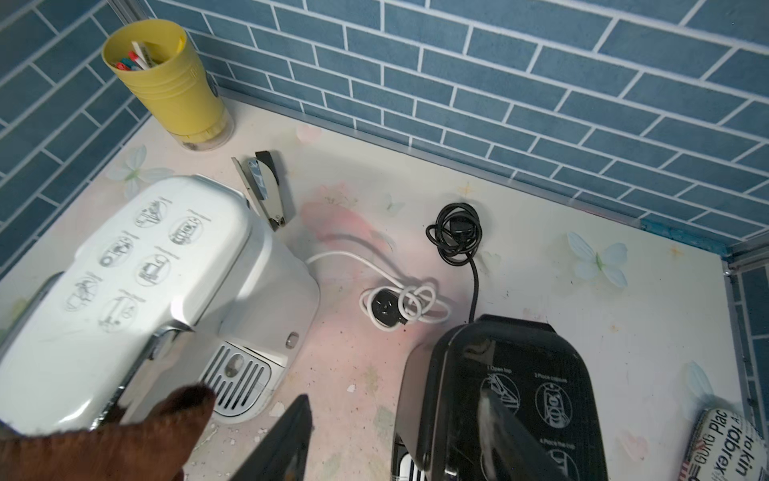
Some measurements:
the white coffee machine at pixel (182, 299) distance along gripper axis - 9.2 centimetres.
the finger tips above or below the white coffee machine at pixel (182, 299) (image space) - Below.
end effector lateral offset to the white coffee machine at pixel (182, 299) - 14.6 centimetres left.
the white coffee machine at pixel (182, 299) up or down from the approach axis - Down.
